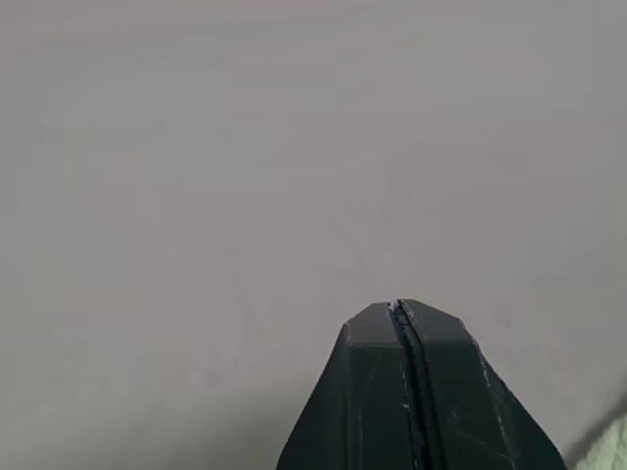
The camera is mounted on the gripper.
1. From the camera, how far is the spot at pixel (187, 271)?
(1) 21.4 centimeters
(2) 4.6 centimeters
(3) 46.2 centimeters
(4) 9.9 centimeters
1
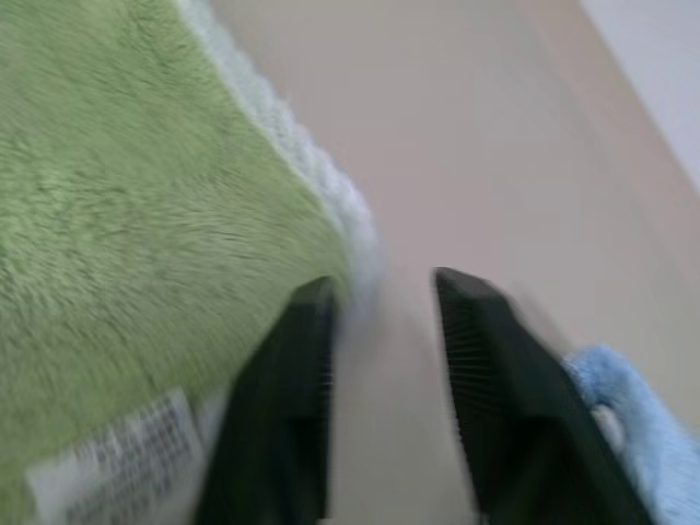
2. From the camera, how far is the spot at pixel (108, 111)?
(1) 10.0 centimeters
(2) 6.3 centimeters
1
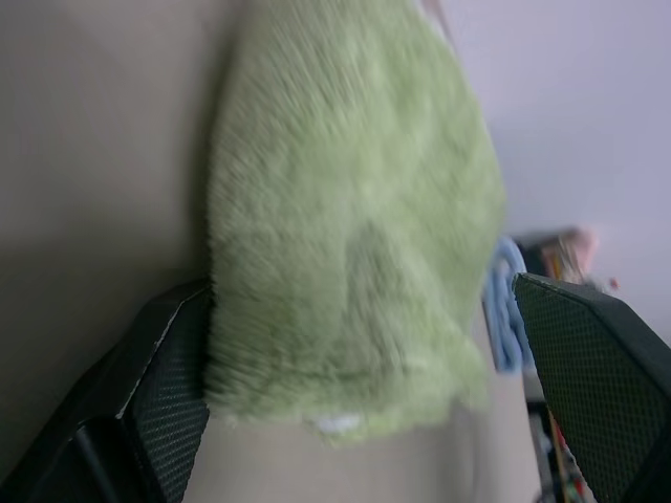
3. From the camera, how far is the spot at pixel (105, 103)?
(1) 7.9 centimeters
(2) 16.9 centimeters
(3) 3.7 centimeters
1
